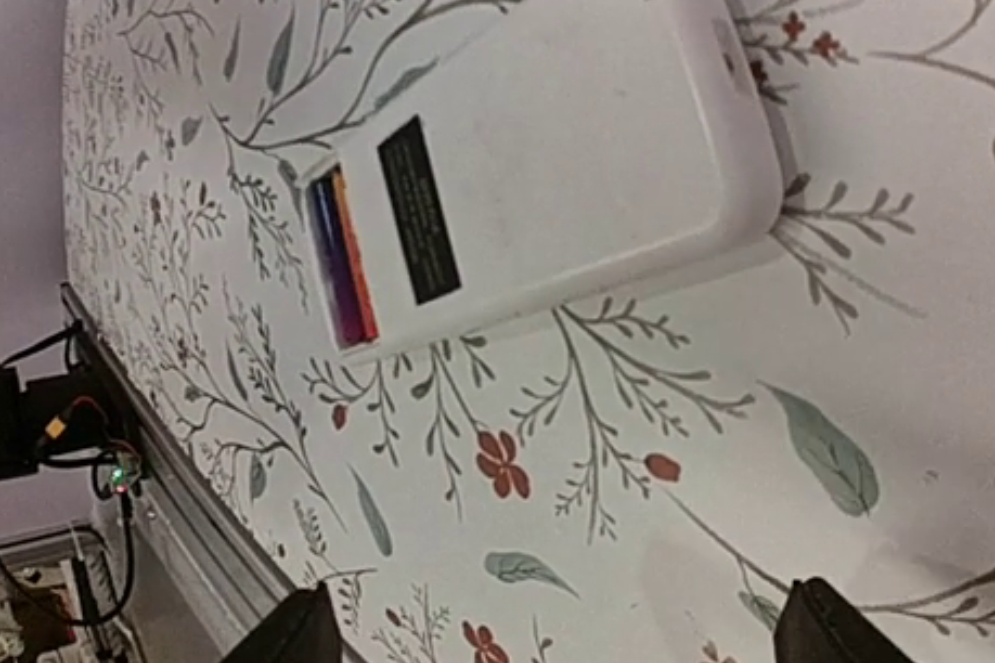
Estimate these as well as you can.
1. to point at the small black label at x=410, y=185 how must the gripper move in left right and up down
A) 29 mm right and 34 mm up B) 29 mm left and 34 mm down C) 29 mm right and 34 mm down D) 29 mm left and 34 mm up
D
